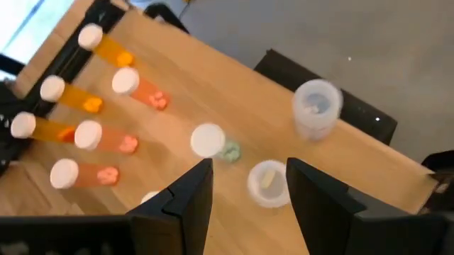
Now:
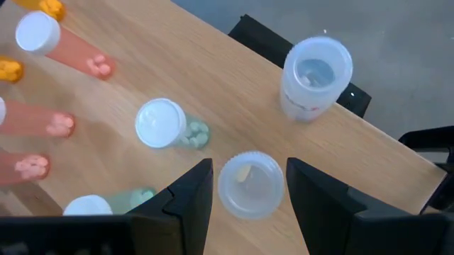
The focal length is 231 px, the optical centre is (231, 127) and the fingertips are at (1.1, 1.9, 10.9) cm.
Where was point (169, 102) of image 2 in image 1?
[215, 125]
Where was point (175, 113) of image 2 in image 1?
[218, 133]
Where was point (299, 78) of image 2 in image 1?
[303, 108]
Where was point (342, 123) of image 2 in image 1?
[348, 140]
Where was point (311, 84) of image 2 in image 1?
[313, 112]
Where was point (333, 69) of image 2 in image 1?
[327, 101]
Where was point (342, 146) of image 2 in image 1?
[348, 159]
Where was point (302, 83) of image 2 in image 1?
[306, 111]
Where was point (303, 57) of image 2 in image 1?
[305, 93]
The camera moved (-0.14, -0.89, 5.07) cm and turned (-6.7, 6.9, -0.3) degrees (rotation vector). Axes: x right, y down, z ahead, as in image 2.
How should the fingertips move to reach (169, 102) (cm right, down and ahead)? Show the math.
In image 1: (215, 125)
Lens distortion: small
With the camera's turn undone = (215, 125) rotated by (6.7, -6.9, 0.3) degrees = (186, 97)
Disparity in x = 186 - 169 = 17 px
Pixels from centre = 186 - 231 = -45 px
Depth = (focal length * move right - pixels from centre * move ahead) / disparity = (231 * (-0.14) - (-45) * 5.07) / 17 = (-32.34 - (-228.15)) / 17 = 195.81 / 17 = 11.5 cm
Right of the camera = (x - centre x) * depth / focal length = (169 - 231) * 11.5 / 231 = -3.1 cm
Down from the camera = (y - centre y) * depth / focal length = (102 - 127) * 11.5 / 231 = -1.2 cm
From the fingertips = (right, down, depth) - fingertips = (-3.1, -1.2, 11.5) - (1.1, 1.9, 10.9) = (-4.2, -3.1, 0.6) cm
If I closed now, would that point be between the fingertips? no
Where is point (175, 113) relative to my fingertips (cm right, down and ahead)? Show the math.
In image 1: (218, 133)
Lens distortion: small
With the camera's turn undone = (218, 133) rotated by (6.7, -6.9, 0.3) degrees = (190, 106)
Disparity in x = 190 - 175 = 15 px
Pixels from centre = 190 - 231 = -41 px
Depth = (focal length * move right - pixels from centre * move ahead) / disparity = (231 * (-0.14) - (-41) * 5.07) / 15 = (-32.34 - (-207.87)) / 15 = 175.53 / 15 = 11.7 cm
Right of the camera = (x - centre x) * depth / focal length = (175 - 231) * 11.7 / 231 = -2.8 cm
Down from the camera = (y - centre y) * depth / focal length = (113 - 127) * 11.7 / 231 = -0.7 cm
From the fingertips = (right, down, depth) - fingertips = (-2.8, -0.7, 11.7) - (1.1, 1.9, 10.9) = (-3.9, -2.6, 0.8) cm
If I closed now, would that point be between the fingertips? no
